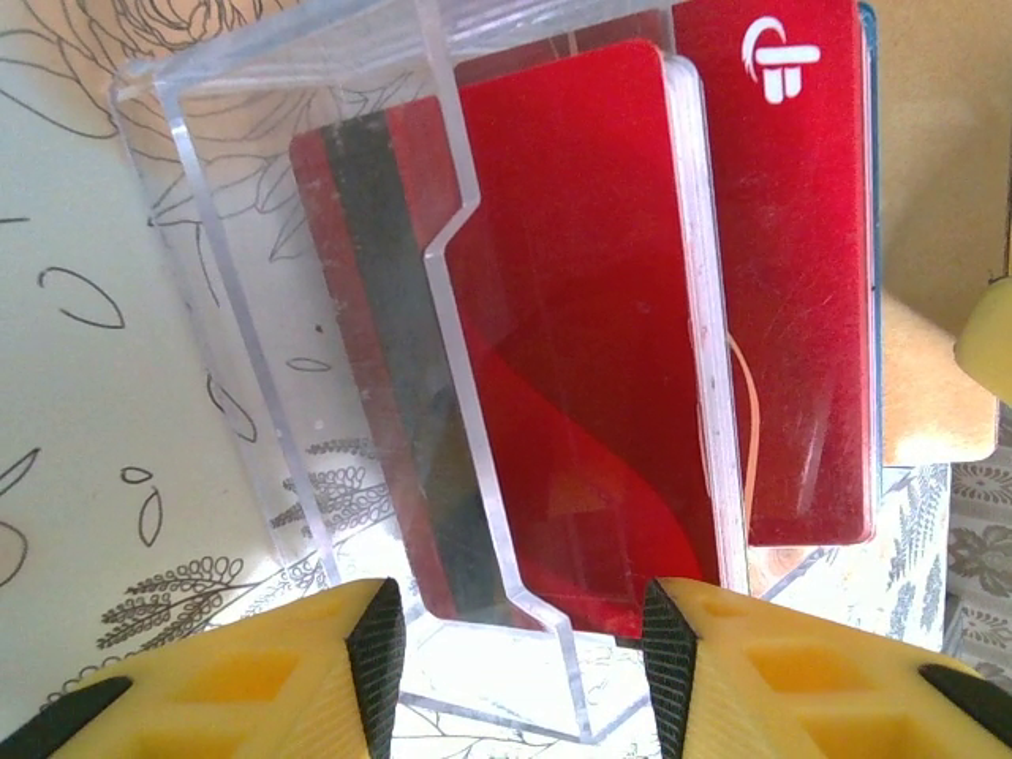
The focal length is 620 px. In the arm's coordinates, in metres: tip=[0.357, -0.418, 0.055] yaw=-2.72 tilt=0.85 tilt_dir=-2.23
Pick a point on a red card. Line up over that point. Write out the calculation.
Red card: at (778, 62)
Where the gripper would land: (492, 592)
Error right in the image: about 0.024 m
Error up in the image: about 0.078 m
Image right, in the arm's axes = (cos(yaw), sin(yaw)) = (cos(-2.72), sin(-2.72)) = (-0.912, -0.409)
Image up, in the arm's axes = (-sin(yaw), cos(yaw)) = (0.409, -0.912)
Move = error right * image right + error up * image up = 0.024 * (-0.912, -0.409) + 0.078 * (0.409, -0.912) = (0.010, -0.081) m
Target = tip + move = (0.357, -0.418) + (0.010, -0.081) = (0.367, -0.499) m
Distance to move = sqrt(0.010^2 + (-0.081)^2) = 0.082 m
Already lined up (within 0.02 m)? 0.082 >= 0.02, so no
